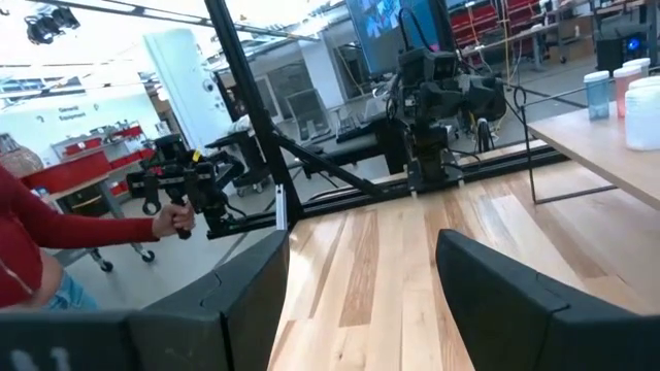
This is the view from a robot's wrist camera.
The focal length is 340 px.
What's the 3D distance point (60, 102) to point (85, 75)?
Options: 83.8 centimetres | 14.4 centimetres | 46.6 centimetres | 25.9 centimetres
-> 46.6 centimetres
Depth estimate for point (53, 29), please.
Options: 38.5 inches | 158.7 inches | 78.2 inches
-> 158.7 inches
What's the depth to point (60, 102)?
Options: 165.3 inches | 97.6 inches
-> 165.3 inches
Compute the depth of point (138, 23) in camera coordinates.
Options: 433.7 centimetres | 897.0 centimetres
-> 433.7 centimetres
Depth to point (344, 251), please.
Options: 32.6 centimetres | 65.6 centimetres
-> 65.6 centimetres
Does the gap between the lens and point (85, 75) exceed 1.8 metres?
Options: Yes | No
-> Yes
